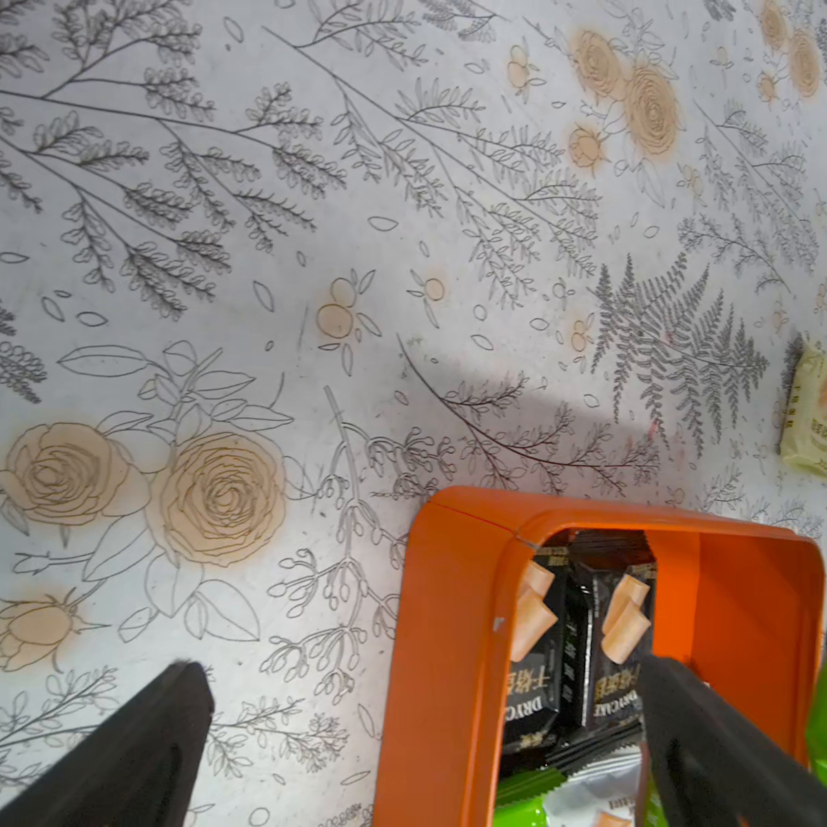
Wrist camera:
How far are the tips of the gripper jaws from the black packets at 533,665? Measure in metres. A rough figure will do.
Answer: about 0.09m
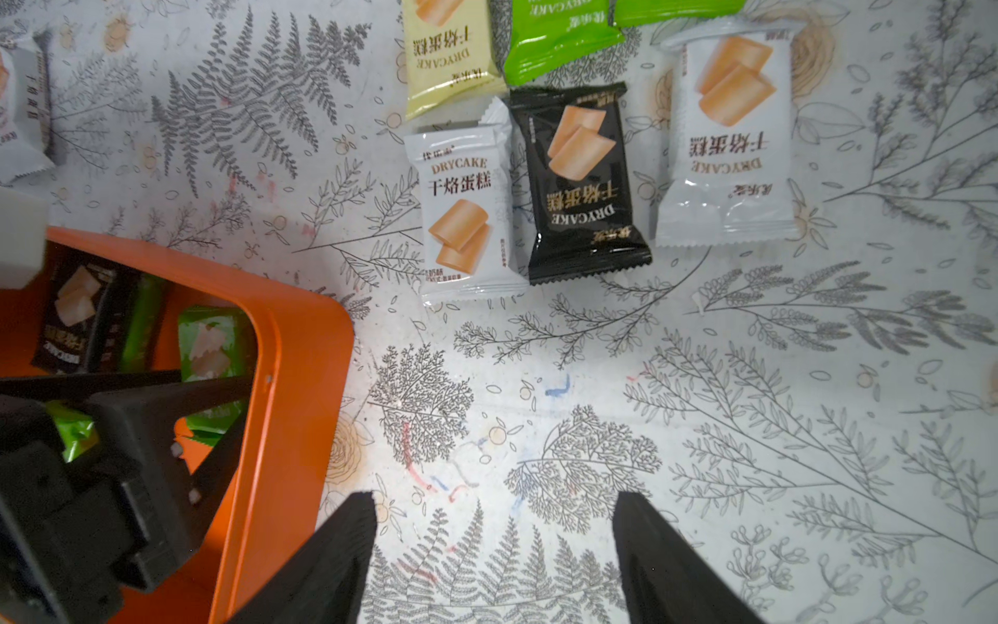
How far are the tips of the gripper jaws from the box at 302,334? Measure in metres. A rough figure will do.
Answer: about 0.12m
